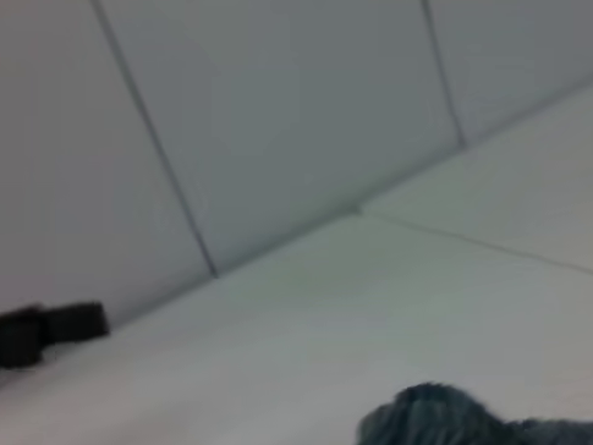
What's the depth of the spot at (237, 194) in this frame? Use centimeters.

Roughly 86.6 centimeters from the viewpoint.

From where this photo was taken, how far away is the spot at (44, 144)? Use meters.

Depth: 0.759 meters.

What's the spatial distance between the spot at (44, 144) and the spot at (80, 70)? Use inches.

That's roughly 3.3 inches.

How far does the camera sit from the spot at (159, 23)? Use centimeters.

Roughly 77.4 centimeters.

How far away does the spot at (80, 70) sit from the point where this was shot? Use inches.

I'd estimate 29.6 inches.

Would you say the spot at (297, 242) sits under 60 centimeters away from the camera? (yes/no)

no

